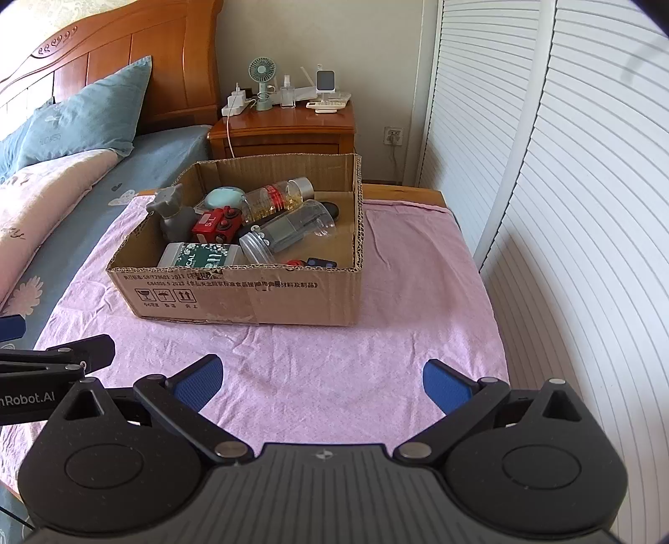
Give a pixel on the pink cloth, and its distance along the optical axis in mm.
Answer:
[418,293], 331 mm

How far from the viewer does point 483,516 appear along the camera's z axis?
0.035 meters

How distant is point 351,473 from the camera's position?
0.050 metres

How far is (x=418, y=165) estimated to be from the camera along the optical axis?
130.9 cm

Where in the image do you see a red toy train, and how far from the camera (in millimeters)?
(218, 226), 344 millimeters

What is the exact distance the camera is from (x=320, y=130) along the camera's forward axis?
0.865 metres

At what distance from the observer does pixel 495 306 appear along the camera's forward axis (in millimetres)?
611

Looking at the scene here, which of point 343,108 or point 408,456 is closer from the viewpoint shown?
point 408,456

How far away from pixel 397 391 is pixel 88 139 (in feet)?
3.827

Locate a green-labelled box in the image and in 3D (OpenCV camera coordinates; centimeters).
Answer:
(200, 255), at (-12.3, -3.2, 29.4)

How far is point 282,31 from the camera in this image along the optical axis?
2.962ft

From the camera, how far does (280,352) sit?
286mm

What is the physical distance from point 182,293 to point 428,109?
124.4 cm

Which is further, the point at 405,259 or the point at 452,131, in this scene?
the point at 452,131

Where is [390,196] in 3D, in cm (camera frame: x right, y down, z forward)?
(10.5, -14.4, 46.7)

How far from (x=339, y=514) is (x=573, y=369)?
0.484 m

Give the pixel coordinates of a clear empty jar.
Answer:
[284, 236]

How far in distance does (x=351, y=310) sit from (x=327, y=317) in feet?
0.078

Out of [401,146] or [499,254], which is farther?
[401,146]

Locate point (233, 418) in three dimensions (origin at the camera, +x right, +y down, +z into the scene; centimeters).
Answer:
(-7.7, 11.1, 24.1)

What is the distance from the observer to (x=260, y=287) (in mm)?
259

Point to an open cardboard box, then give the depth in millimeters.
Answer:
(250, 299), 272 millimeters
